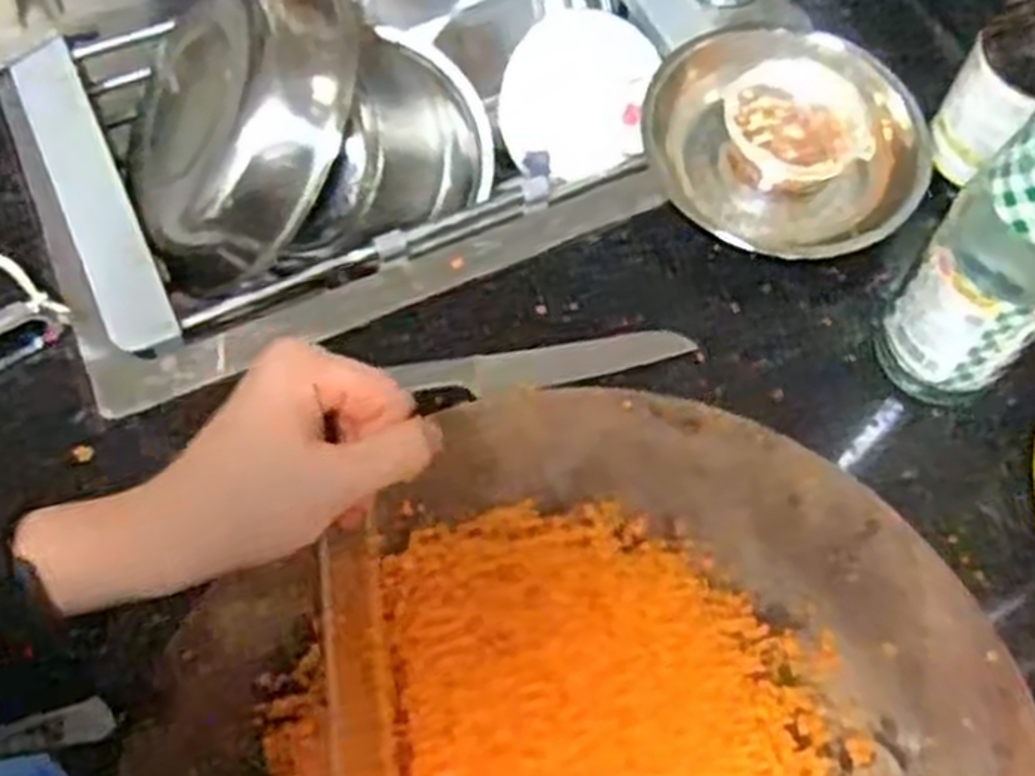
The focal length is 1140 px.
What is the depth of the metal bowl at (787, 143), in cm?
60.6
